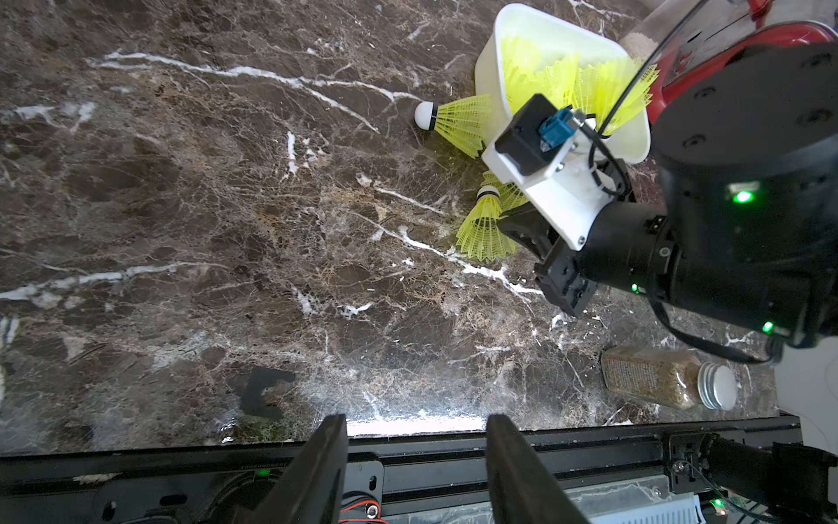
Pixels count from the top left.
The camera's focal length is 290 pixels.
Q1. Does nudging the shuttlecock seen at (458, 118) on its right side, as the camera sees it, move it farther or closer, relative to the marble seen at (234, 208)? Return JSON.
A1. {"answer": "closer"}

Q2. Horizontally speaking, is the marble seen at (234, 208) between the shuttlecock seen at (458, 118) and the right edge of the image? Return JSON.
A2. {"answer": "no"}

